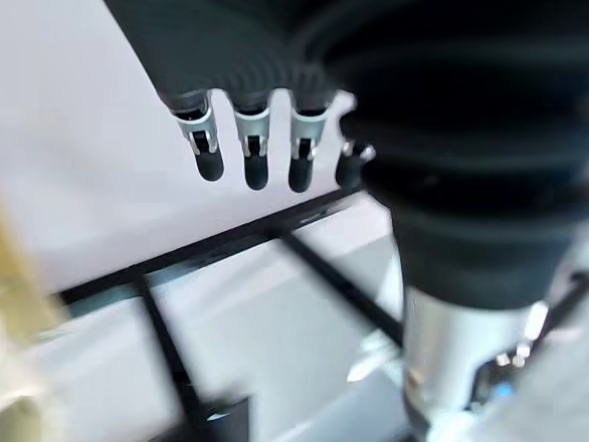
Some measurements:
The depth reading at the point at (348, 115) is 0.070 m.
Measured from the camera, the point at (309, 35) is 0.059 m away.
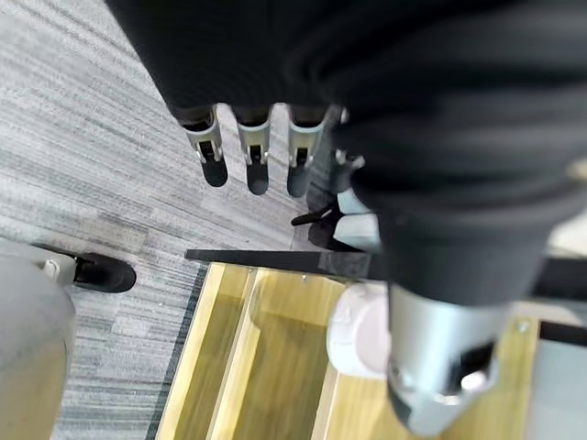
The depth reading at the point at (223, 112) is 0.673 m.
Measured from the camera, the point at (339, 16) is 0.046 m away.
